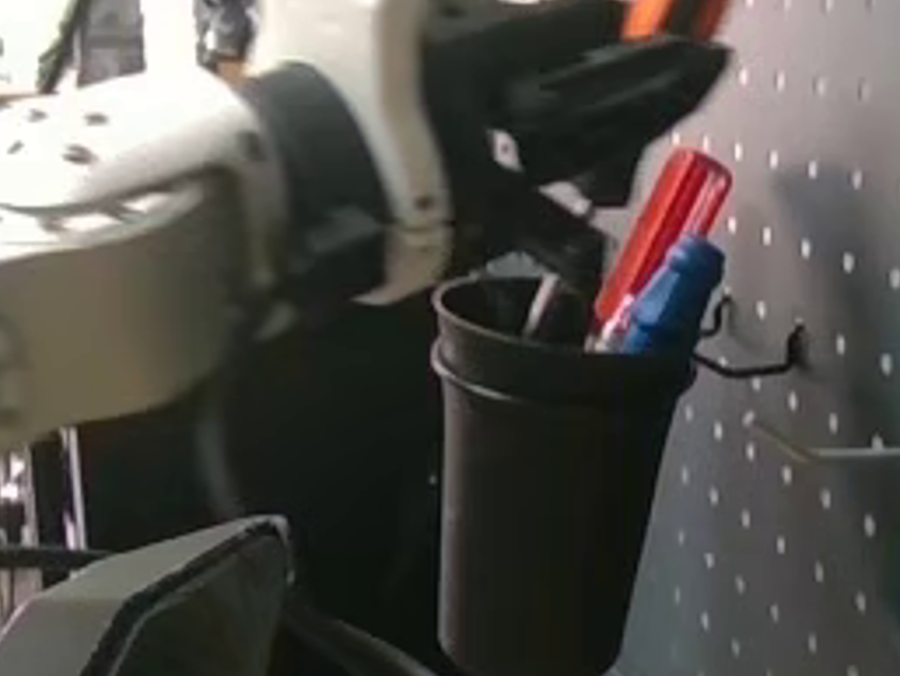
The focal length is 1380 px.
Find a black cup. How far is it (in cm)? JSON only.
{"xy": [555, 432], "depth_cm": 40.1}
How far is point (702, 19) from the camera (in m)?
0.351
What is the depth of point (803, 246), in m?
0.409
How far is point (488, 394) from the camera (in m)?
0.399
